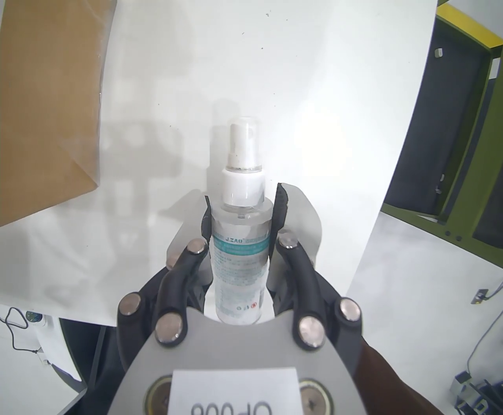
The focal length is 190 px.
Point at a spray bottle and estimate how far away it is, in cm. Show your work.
Position in the image: (241, 216)
Opposite edges: (212, 219), (270, 222)
Span in pixels = √((270 - 212)² + (222 - 219)²) = 58 px
Physical span ≈ 3.3 cm
Depth = focal length · physical span / span in pixels = 190 · 3.3 / 58 = 10.8 cm
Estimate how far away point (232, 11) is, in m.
0.113
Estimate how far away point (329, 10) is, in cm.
11.4
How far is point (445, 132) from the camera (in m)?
0.622
